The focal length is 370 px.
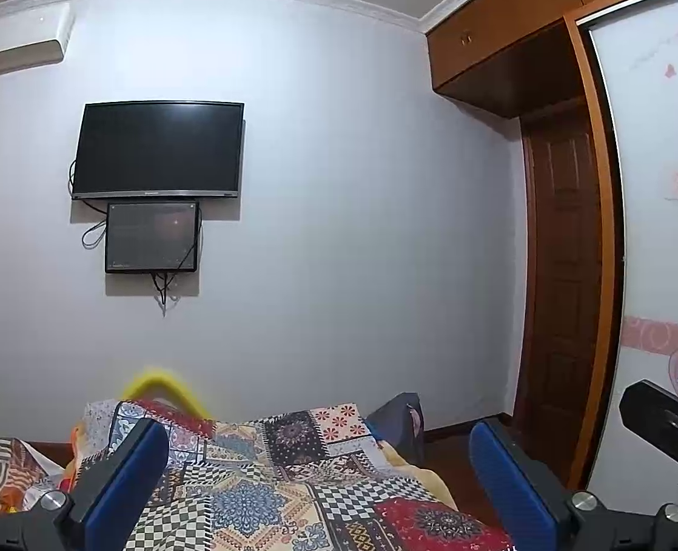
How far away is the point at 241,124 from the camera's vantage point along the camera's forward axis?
150.6 cm

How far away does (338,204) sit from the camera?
1.748 meters

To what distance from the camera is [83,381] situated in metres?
1.301

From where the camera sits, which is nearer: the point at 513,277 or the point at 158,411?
the point at 158,411

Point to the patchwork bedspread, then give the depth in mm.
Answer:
(252, 509), 469 mm

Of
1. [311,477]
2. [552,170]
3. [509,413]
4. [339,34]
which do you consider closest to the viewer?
[311,477]

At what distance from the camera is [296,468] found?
79.2 centimetres

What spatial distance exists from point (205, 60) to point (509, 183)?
1903 mm

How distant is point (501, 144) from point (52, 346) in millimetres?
2744

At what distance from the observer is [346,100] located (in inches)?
69.45

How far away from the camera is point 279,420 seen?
39.91 inches

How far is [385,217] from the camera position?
1843 millimetres

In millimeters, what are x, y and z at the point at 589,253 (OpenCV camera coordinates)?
(1349, -154, 1678)

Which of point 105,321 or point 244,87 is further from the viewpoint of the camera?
point 244,87

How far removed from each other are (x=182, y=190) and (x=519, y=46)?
1637mm

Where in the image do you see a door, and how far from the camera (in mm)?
[560,290], 1872 mm

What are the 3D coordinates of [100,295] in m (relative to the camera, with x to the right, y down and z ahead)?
(-1.005, 0.059, 1.348)

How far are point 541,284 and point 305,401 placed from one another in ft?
5.008

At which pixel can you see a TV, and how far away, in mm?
[159,150], 1376 mm

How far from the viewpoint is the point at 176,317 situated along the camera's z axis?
147.6 cm
